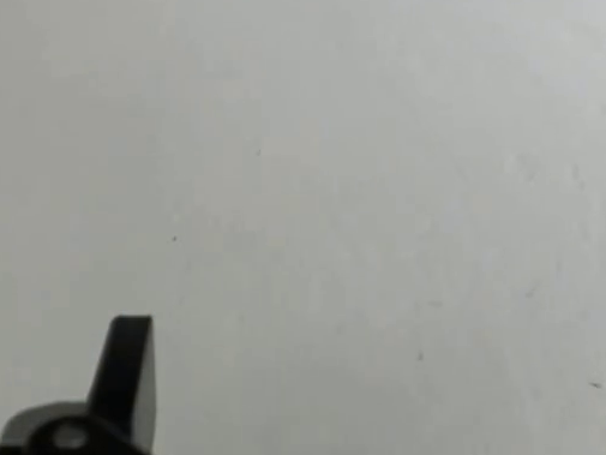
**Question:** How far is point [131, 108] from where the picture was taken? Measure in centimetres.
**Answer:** Looks like 34.8 centimetres.

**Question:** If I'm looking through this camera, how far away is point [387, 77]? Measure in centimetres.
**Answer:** About 34.5 centimetres from the camera.

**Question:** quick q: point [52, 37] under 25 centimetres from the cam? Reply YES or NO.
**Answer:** NO

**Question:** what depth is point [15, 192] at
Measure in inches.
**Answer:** The depth is 12.7 inches.

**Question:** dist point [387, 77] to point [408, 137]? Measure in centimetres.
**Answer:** About 3.5 centimetres apart.

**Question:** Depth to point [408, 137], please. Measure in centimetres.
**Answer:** The depth is 32.1 centimetres.

